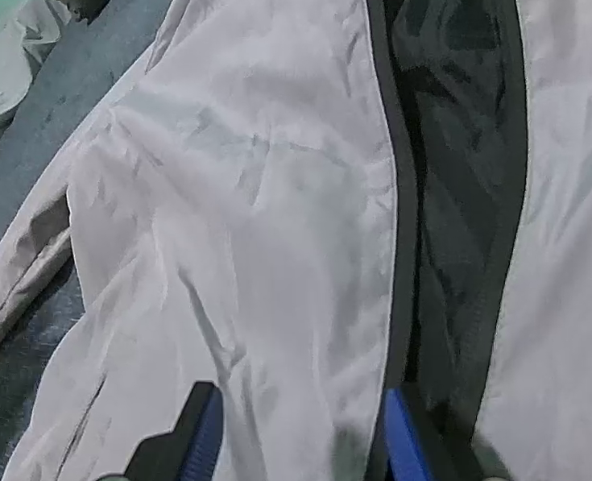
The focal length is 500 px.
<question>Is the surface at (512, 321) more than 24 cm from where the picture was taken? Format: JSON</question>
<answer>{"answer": false}</answer>
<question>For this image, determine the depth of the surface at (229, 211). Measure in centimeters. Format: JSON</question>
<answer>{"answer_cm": 21.6}</answer>
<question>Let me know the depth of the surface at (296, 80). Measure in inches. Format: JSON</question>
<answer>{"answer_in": 8.6}</answer>
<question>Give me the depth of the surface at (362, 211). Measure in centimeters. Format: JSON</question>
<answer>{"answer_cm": 17.4}</answer>
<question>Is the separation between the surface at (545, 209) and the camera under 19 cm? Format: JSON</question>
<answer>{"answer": true}</answer>
